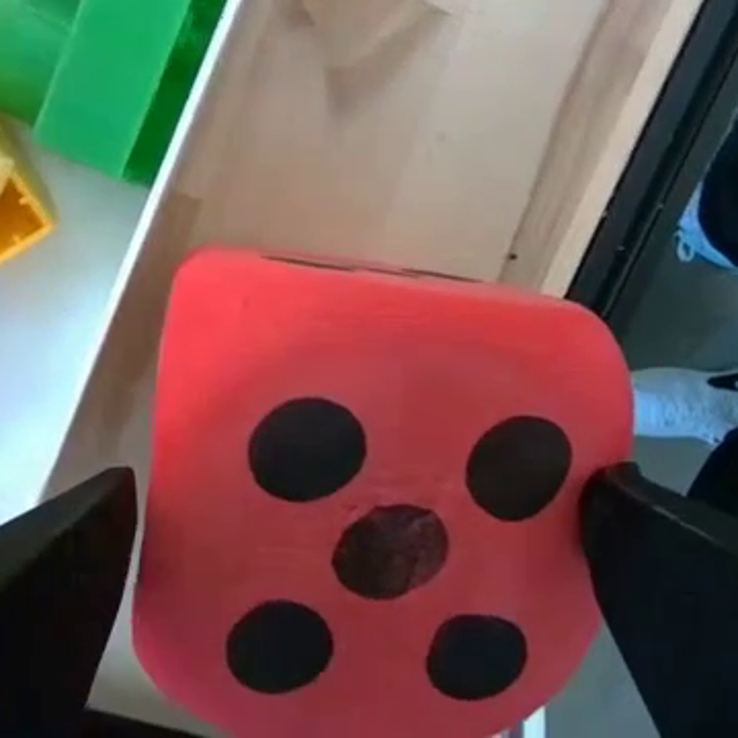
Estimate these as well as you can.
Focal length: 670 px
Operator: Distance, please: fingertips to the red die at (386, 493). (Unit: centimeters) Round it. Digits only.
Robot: 1
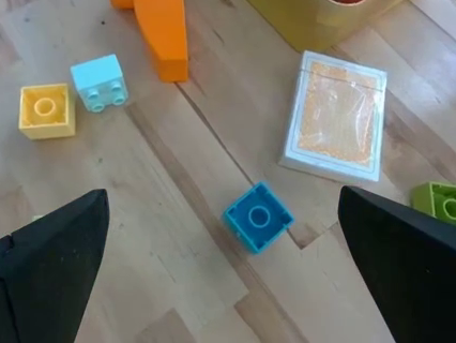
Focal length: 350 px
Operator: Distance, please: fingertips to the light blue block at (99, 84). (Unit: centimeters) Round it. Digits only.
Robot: 16
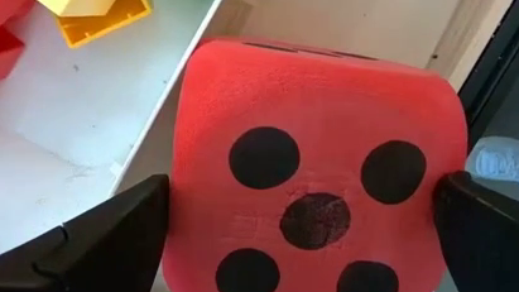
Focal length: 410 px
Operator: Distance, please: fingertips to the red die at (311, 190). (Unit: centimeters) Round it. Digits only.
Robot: 1
